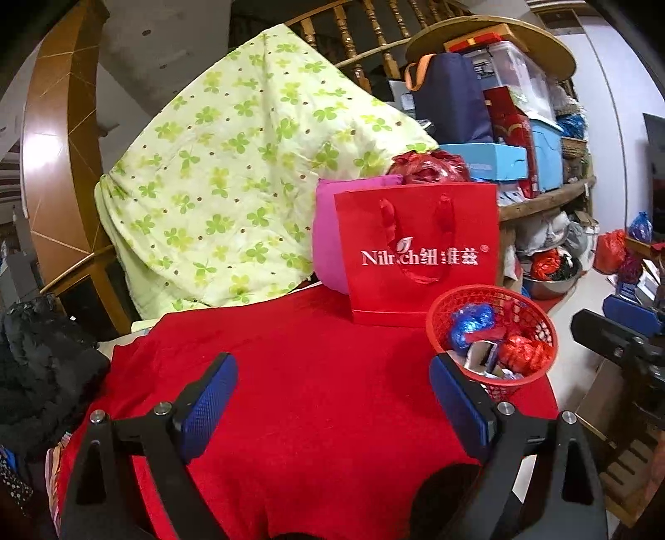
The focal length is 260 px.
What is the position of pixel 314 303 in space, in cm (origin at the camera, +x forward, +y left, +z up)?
(82.7, 5.4, -6.5)

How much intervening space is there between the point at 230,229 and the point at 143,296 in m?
0.558

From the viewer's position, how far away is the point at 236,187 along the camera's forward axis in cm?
105.1

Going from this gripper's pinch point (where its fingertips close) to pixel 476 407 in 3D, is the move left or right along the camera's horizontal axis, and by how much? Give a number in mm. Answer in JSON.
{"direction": "right", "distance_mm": 50}

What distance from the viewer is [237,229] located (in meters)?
1.088

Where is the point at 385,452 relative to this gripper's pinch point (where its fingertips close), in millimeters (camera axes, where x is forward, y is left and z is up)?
(198, -85, -229)

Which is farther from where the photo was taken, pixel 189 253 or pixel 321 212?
pixel 189 253

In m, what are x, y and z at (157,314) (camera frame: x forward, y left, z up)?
(1.019, 0.843, -0.148)

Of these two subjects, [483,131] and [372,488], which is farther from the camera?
[483,131]

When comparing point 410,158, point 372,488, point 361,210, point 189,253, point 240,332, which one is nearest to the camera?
point 372,488

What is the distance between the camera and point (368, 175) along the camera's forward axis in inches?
30.07

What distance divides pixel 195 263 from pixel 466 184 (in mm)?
1030

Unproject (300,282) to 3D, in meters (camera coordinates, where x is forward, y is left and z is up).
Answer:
(1.081, 0.133, 0.006)

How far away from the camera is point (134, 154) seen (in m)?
0.830

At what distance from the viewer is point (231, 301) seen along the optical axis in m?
0.990

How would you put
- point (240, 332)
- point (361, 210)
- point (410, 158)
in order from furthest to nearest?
point (240, 332)
point (410, 158)
point (361, 210)

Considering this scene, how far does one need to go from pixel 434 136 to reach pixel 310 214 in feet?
1.866

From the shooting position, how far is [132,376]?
573 millimetres

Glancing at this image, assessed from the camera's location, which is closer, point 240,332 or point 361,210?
point 361,210

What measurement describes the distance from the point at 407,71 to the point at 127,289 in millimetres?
1524

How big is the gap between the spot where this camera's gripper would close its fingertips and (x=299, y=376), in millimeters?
446

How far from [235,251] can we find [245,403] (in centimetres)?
75.9

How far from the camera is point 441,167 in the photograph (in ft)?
1.805

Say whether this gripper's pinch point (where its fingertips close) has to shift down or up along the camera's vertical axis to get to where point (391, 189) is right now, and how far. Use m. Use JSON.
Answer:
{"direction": "up", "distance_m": 0.225}

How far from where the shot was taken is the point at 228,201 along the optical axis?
105.2cm

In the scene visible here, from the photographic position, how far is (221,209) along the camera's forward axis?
104.9cm

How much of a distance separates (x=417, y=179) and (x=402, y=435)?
55.9 centimetres
